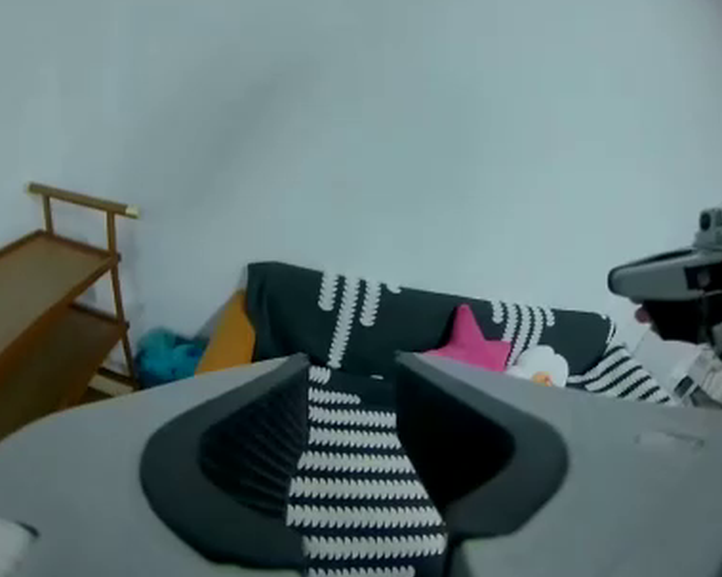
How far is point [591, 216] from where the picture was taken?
About 34.1 inches
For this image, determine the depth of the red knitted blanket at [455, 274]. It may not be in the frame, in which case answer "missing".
missing
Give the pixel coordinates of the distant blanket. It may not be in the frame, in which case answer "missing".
[357, 463]
